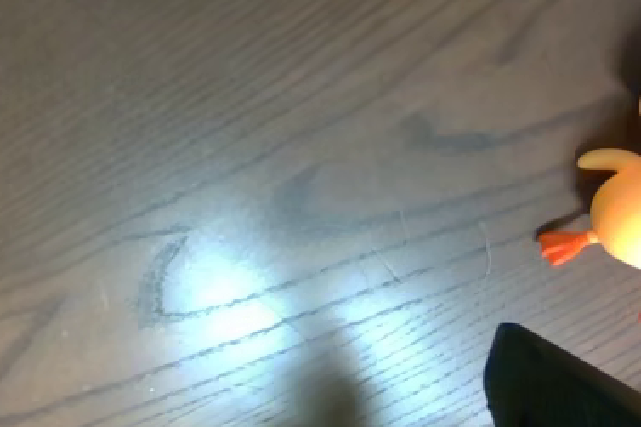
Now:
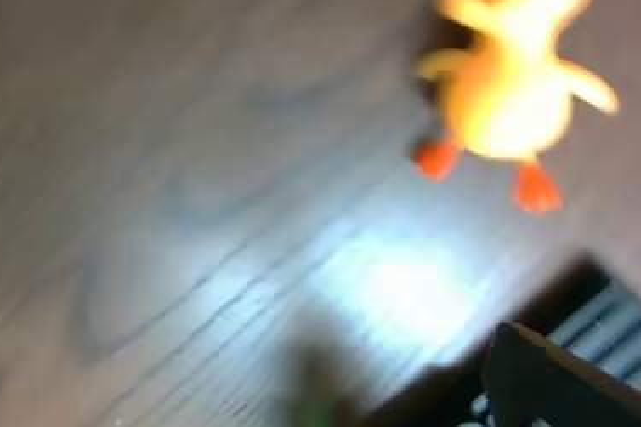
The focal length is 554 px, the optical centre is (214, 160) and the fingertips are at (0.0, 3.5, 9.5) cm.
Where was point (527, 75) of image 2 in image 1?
out of view
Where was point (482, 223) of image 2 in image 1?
[578, 319]
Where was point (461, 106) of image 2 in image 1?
[613, 206]
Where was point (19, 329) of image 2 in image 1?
[97, 267]
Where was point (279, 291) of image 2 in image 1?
[356, 319]
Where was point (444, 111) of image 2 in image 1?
[592, 205]
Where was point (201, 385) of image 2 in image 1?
[243, 382]
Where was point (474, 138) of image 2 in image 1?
[614, 240]
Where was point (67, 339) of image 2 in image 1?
[136, 294]
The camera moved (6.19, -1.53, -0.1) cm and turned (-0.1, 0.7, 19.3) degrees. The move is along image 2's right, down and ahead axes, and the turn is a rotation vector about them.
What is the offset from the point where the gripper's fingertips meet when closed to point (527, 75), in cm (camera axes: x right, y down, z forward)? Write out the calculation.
Same point in image 1: out of view, so can't triangulate
Depth by eye ~ 22.7 cm
Right of the camera ~ 13.0 cm
Down from the camera ~ -3.5 cm
From the fingertips = (right, down, depth) - fingertips = (13.0, -3.5, 22.7) - (0.0, 3.5, 9.5) = (13.0, -7.0, 13.2) cm
Would the fingertips close on that exact spot? no
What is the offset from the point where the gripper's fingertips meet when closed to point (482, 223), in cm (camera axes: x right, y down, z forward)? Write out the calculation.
Same point in image 1: (578, 319)
Lens distortion: small
Corrected for the turn = (578, 319) rotated by (0.1, -0.7, -19.3) degrees = (600, 190)
Shift in x = 600 - 482 = 118 px
Pixels from centre = 600 - 214 = 386 px
Depth = (focal length * move right - pixels from centre * move ahead) / shift = (554 * 6.19 - 386 * (-0.1)) / 118 = (3429.26 - (-38.6)) / 118 = 3467.86 / 118 = 29.4 cm
Right of the camera = (x - centre x) * depth / focal length = (482 - 214) * 29.4 / 554 = 14.2 cm
Down from the camera = (y - centre y) * depth / focal length = (223 - 160) * 29.4 / 554 = 3.3 cm
From the fingertips = (right, down, depth) - fingertips = (14.2, 3.3, 29.4) - (0.0, 3.5, 9.5) = (14.2, -0.2, 19.9) cm
Would the fingertips close on that exact spot? no
